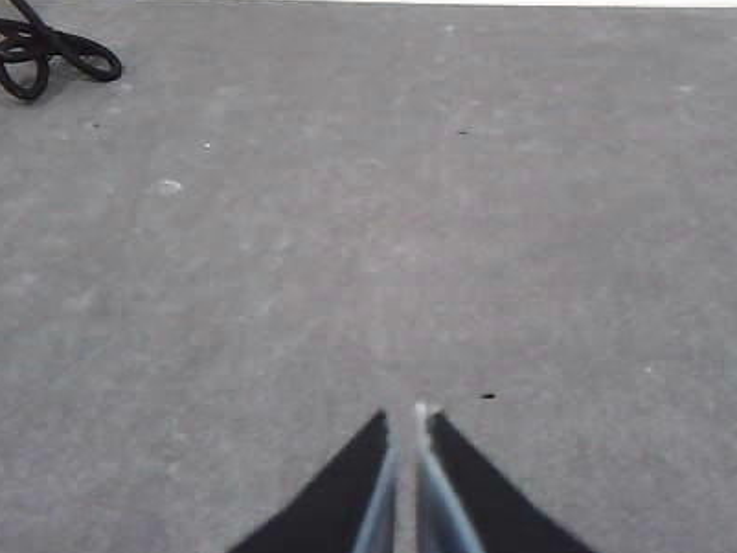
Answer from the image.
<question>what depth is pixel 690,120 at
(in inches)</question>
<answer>20.5</answer>
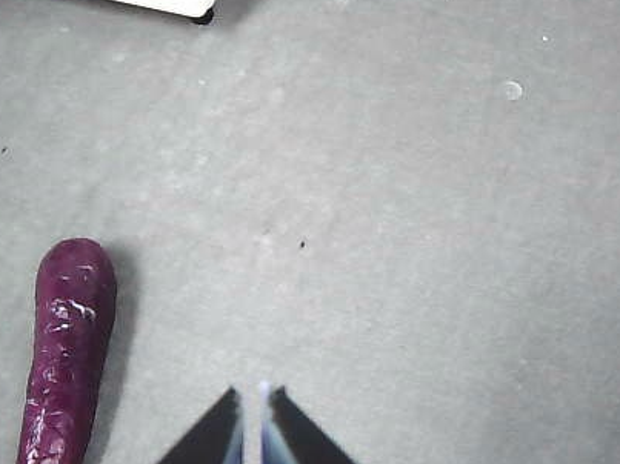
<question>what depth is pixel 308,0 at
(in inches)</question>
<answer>20.6</answer>
